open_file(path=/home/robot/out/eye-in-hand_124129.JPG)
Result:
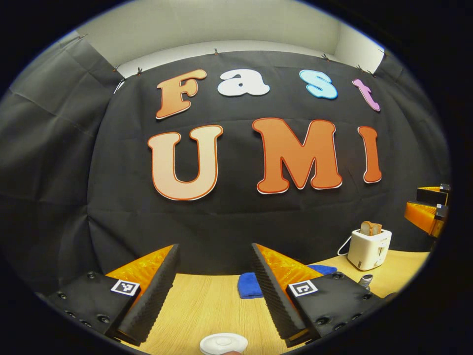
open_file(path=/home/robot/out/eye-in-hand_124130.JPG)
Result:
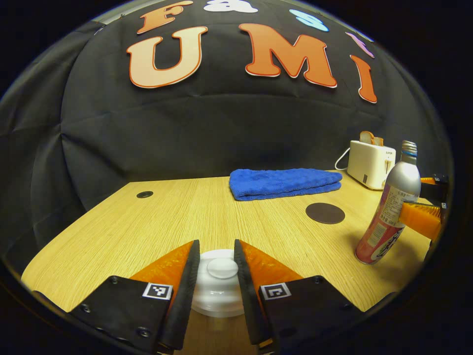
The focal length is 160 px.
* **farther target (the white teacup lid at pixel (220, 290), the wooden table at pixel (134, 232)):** The wooden table
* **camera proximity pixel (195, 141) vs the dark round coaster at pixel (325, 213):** The dark round coaster at pixel (325, 213)
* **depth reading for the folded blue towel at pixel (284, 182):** 445 millimeters
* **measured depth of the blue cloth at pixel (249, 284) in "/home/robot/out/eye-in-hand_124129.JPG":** 440 millimeters
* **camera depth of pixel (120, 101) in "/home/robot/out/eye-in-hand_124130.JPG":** 391 millimeters
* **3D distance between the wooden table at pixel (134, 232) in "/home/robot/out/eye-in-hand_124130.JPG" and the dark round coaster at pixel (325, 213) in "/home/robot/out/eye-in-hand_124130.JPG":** 423 millimeters
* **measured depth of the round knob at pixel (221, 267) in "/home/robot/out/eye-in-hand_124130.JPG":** 113 millimeters
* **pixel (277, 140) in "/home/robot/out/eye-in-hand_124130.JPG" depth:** 546 millimeters
